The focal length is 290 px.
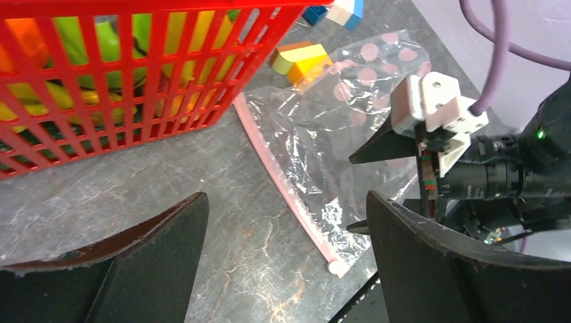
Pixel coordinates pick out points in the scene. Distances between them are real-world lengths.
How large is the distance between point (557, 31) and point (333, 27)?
0.43 meters

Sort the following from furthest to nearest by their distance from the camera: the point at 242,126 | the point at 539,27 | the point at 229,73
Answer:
the point at 539,27, the point at 242,126, the point at 229,73

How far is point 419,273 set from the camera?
8.8cm

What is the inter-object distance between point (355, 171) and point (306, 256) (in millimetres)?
145

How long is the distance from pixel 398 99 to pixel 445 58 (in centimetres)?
53.4

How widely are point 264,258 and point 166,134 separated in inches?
6.78

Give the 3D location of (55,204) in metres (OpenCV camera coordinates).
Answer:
(-0.215, 0.039, 0.265)

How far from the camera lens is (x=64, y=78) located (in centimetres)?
15.7

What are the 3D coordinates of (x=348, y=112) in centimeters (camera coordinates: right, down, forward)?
(8.6, -7.3, 42.9)

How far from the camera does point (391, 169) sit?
0.45 metres

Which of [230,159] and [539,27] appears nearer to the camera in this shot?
[230,159]

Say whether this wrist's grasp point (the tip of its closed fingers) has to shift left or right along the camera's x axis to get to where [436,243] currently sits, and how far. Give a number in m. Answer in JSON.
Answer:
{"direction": "right", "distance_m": 0.044}

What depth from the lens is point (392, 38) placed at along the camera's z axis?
42.7 centimetres

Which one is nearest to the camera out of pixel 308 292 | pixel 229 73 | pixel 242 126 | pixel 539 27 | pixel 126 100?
pixel 126 100

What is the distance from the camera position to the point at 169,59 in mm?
180

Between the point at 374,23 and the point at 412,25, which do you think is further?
the point at 412,25

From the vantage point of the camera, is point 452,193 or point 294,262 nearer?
point 452,193

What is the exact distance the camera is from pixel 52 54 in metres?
0.14

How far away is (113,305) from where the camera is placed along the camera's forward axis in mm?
69

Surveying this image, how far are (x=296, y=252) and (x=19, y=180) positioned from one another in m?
0.28

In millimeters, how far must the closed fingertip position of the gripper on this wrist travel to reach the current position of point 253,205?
199

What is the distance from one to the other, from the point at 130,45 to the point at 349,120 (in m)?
0.33

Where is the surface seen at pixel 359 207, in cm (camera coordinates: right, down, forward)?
(9.5, 6.2, 40.1)

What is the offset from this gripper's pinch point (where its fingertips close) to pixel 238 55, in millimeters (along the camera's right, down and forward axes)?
(-36, -97, 64)

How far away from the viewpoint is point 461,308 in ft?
0.22

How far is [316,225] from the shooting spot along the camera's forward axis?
14.29 inches

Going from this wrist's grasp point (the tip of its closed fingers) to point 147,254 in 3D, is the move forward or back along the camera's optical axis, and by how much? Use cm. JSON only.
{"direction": "back", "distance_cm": 6.4}
